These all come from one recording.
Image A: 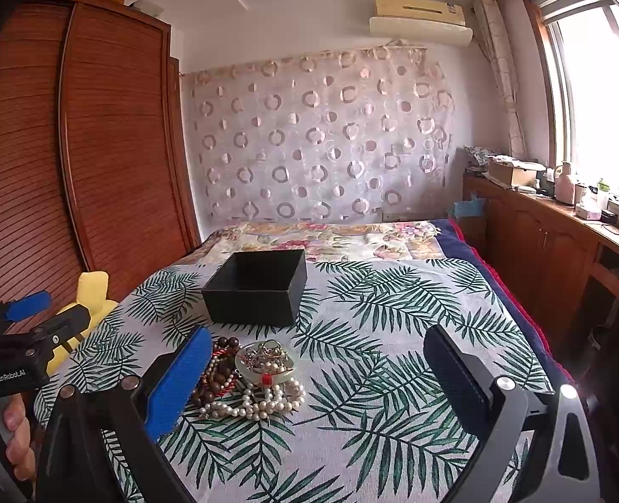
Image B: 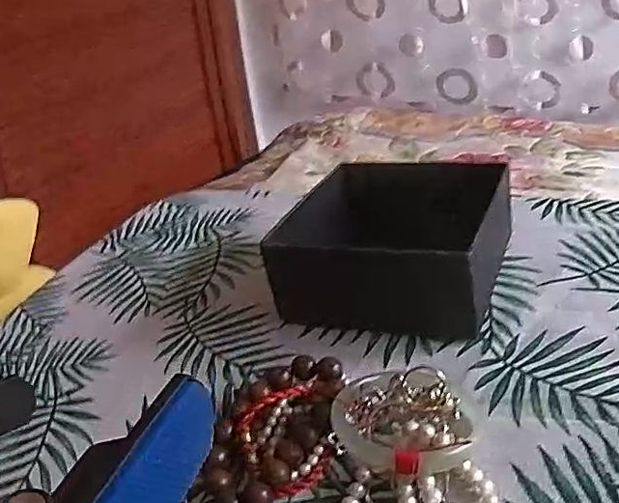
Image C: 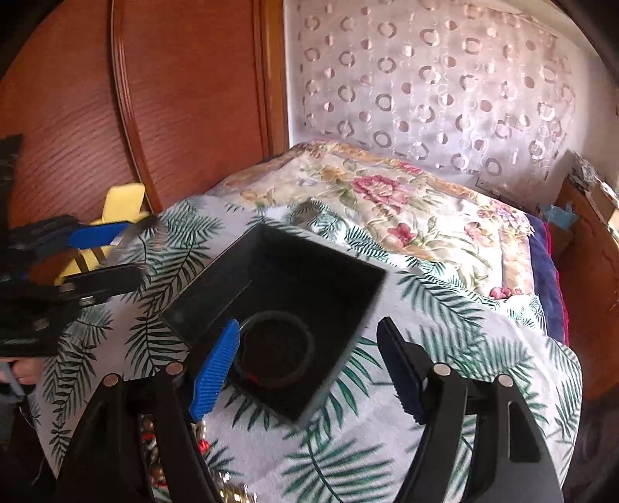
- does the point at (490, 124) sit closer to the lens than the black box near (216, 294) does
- no
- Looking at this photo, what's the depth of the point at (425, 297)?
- 0.22 m
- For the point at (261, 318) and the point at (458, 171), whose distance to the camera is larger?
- the point at (458, 171)
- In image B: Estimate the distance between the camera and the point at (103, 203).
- 1.20 m
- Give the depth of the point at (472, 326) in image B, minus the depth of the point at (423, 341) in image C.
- 0.13 m
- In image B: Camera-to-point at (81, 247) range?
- 1.15 m
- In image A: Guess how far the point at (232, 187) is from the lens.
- 2.29 m
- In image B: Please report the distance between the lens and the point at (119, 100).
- 1.22 m
